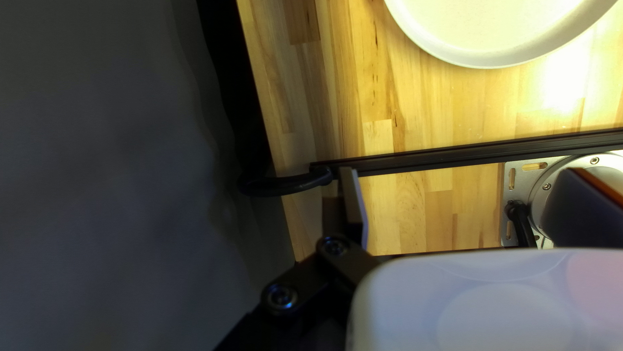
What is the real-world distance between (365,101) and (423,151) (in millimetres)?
96

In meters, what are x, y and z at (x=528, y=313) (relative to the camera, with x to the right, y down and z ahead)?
(0.041, 0.024, 0.065)

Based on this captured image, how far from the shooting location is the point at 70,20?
29.8cm

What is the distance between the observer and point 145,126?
1.232 ft

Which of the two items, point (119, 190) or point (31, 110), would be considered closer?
point (31, 110)

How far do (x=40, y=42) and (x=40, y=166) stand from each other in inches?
3.84

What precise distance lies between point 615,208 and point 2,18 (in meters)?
0.368

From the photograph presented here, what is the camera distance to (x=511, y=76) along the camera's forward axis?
1.252 ft

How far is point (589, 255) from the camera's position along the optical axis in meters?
0.078

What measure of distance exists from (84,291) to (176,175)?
0.548 feet

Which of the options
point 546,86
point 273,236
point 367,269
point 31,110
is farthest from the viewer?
point 273,236

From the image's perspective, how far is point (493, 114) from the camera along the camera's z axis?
0.402m

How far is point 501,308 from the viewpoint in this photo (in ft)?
0.217

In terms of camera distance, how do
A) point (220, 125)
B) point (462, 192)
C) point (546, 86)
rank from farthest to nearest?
point (220, 125) → point (462, 192) → point (546, 86)

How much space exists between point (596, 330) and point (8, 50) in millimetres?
347

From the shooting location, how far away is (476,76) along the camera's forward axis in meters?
0.384

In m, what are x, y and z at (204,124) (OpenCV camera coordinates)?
(-0.151, -0.082, 0.490)

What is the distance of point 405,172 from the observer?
1.444 feet

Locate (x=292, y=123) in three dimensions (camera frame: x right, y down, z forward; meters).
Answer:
(-0.023, -0.074, 0.428)

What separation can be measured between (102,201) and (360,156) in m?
0.286

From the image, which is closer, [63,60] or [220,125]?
[63,60]

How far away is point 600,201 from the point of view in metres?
0.122

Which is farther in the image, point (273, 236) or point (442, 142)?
point (273, 236)
